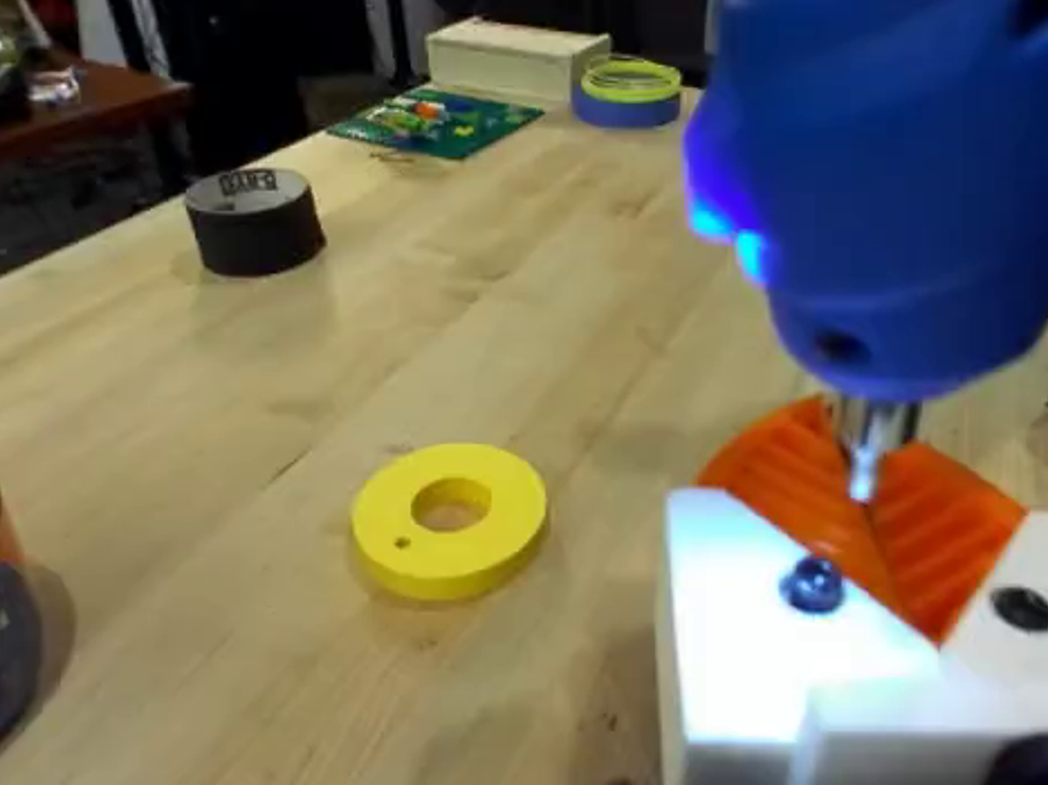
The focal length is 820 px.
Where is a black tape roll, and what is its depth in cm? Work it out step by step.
Location: (254, 202)
Endpoints: (195, 238), (312, 205)
Span in pixels = √((312 − 195)² + (238 − 205)²) = 122 px
True span ≈ 8.3 cm
Depth = focal length × true span ÷ span in pixels = 820 × 8.3 ÷ 122 = 55.8 cm
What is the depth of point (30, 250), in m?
2.581
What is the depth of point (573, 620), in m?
0.350
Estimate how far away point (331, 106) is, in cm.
202.6
